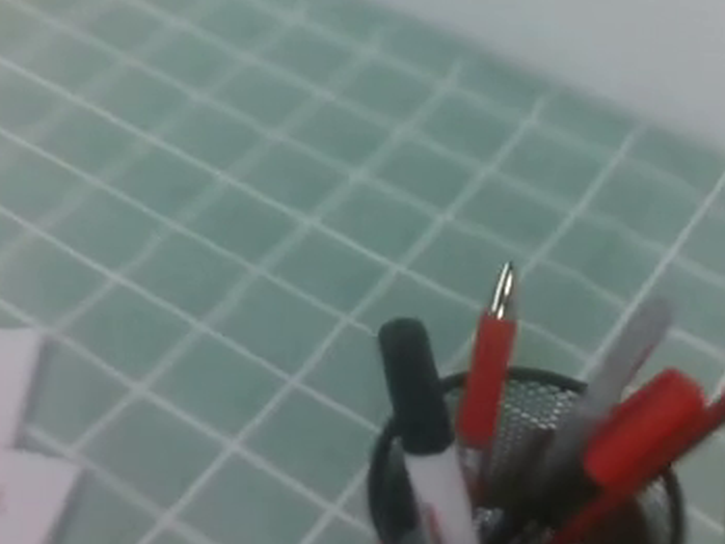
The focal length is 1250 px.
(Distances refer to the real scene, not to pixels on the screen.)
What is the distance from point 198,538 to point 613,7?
1.082 ft

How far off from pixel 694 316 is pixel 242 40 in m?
0.297

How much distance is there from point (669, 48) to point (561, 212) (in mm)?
96

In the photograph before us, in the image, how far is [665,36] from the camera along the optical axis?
61.3 cm

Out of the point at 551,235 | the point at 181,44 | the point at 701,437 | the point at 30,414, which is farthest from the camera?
the point at 181,44

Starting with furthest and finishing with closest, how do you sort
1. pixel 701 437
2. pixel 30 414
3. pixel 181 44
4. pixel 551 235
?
pixel 181 44 → pixel 551 235 → pixel 30 414 → pixel 701 437

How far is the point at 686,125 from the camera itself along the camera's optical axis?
0.642 m

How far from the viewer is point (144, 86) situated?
673 millimetres

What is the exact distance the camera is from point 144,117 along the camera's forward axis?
65.5cm

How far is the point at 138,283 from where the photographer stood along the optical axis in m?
0.573

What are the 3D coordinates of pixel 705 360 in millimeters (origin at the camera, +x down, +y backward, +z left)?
(38, -556, -150)

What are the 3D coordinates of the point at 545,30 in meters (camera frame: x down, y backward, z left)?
(-0.127, -0.657, -0.096)

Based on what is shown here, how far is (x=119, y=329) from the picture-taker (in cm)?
55.3

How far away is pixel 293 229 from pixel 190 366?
0.317ft

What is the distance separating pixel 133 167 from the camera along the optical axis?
629 mm

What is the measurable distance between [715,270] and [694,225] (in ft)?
0.104

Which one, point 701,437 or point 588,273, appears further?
point 588,273

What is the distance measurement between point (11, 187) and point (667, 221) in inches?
12.67

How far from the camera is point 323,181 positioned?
62.7 cm

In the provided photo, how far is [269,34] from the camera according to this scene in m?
0.711

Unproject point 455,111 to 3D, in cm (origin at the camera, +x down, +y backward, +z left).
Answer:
(-8.7, -67.0, -5.0)

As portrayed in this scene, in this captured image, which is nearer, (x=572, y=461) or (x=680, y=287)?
(x=572, y=461)

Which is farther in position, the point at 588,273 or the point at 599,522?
the point at 588,273
